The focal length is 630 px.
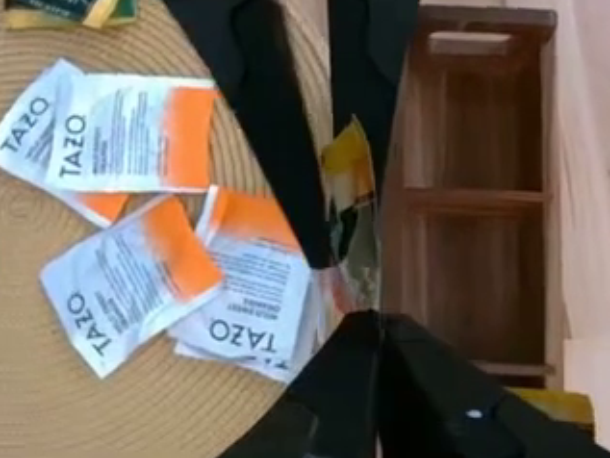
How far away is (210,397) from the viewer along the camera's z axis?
0.314m

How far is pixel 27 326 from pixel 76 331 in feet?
0.089

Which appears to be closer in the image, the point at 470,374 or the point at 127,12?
the point at 470,374

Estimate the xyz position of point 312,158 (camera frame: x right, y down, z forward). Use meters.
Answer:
(0.002, -0.013, 0.114)

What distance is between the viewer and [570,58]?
342 mm

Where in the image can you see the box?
[478, 187]

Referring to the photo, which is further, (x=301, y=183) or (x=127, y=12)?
(x=127, y=12)

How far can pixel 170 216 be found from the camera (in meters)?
0.325

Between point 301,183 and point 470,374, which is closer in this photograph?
point 470,374

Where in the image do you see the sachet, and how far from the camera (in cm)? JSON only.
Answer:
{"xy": [351, 170], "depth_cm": 11.5}

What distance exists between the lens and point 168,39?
1.148 ft

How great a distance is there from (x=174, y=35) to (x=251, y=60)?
0.866ft

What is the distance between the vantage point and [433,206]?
1.016ft

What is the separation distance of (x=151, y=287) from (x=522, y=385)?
7.14 inches

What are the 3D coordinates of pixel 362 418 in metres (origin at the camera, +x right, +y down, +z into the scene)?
(0.006, 0.021, 0.069)

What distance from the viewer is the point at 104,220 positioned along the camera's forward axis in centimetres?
32.7

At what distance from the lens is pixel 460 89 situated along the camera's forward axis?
33.6 cm

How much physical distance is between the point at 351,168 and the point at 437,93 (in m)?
0.238

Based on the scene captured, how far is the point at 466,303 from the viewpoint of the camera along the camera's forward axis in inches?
12.36
